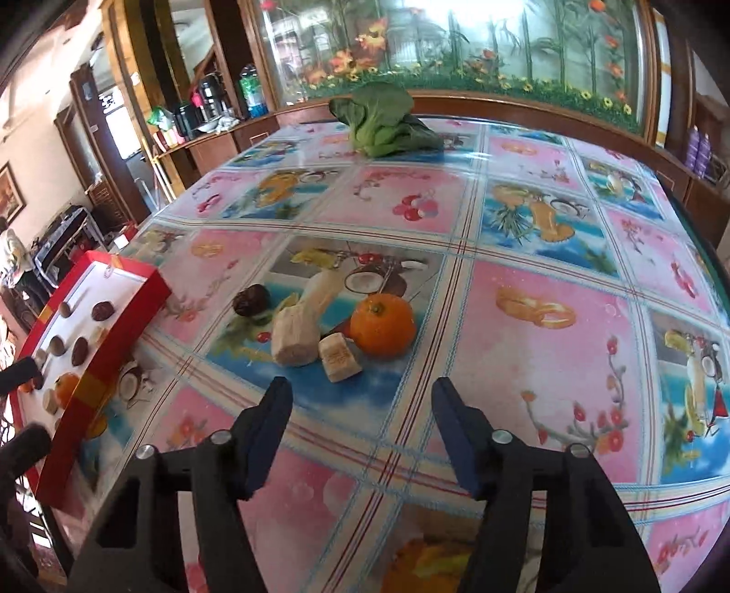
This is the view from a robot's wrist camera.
Now determine: point (232,209) or the date near (251,299), which is farther from the camera?
Answer: Point (232,209)
Point (443,425) is how far from the leafy vegetable near (381,121)?
Answer: 33.0 centimetres
How far does point (529,413) lie from the point of view of this shot?
Answer: 10.8 centimetres
In this picture, how far from the camera is the leafy vegetable near (381,121)?
Answer: 28.5 centimetres
